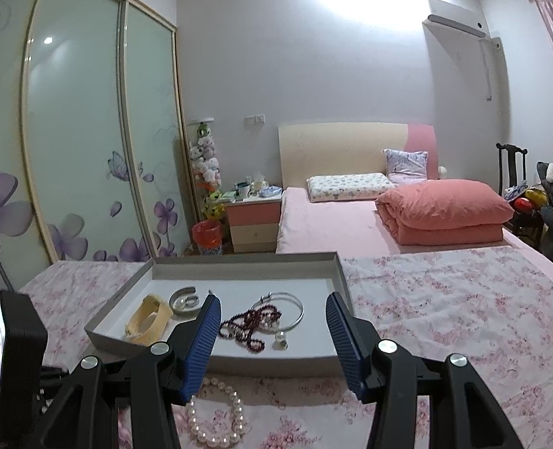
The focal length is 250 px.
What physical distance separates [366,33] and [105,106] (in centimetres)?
219.9

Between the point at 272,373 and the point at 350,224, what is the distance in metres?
1.230

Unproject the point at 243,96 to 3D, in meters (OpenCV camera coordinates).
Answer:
(-0.292, -1.145, 2.019)

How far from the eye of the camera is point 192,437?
0.145 meters

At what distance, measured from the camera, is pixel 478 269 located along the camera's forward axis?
32.2 cm

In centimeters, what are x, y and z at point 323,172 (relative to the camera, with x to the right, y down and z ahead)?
(40.6, -44.8, 211.2)

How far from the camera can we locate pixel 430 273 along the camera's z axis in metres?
0.340

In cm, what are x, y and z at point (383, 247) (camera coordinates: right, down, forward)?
(49.0, 10.3, 107.5)

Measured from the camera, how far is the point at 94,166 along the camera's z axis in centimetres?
108.4

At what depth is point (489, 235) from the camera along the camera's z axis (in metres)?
0.932

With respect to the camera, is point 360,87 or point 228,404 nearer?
point 228,404

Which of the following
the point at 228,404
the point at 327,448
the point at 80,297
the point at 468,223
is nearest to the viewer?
the point at 327,448

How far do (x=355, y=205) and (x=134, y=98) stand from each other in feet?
5.596

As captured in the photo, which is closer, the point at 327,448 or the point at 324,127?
the point at 327,448

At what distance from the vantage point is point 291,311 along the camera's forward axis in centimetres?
30.4

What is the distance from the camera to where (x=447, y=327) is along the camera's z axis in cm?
22.9

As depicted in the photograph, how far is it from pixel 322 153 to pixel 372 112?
61.8 cm

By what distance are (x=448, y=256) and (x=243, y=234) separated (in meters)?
1.792

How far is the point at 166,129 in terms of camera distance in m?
1.844

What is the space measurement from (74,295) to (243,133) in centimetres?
201.4

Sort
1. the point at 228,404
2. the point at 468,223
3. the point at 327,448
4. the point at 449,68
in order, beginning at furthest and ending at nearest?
1. the point at 449,68
2. the point at 468,223
3. the point at 228,404
4. the point at 327,448

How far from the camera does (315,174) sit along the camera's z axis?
2124mm

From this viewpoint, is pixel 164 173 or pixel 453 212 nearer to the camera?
pixel 453 212
